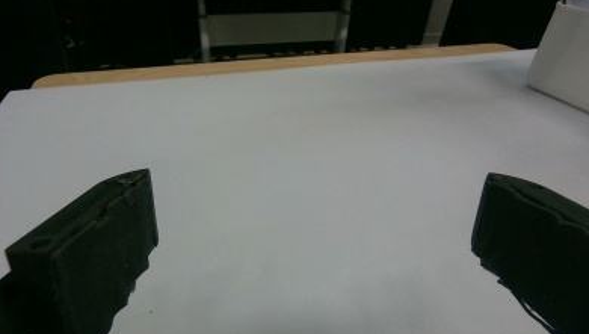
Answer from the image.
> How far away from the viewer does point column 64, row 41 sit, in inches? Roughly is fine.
Somewhere near 47 in.
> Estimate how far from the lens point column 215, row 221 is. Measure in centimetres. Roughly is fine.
It's about 21 cm away.
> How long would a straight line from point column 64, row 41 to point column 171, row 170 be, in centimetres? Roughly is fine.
They're about 132 cm apart.
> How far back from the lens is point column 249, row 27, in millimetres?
I'd estimate 1675 mm.
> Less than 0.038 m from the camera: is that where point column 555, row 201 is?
No
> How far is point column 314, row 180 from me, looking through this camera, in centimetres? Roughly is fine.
Roughly 25 cm.
